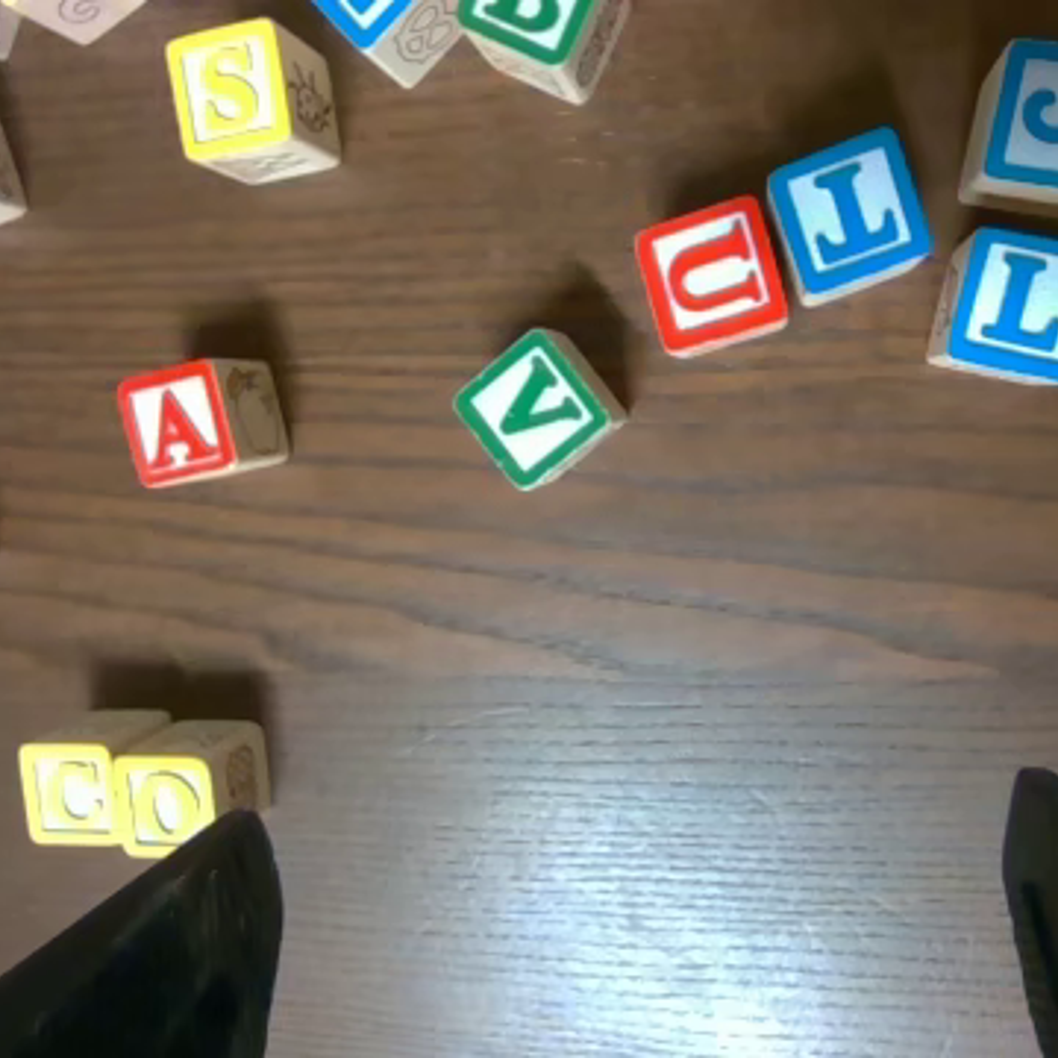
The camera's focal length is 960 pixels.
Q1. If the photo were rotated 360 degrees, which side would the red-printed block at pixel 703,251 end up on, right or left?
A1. right

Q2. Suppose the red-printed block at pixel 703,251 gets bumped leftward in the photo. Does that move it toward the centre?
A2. yes

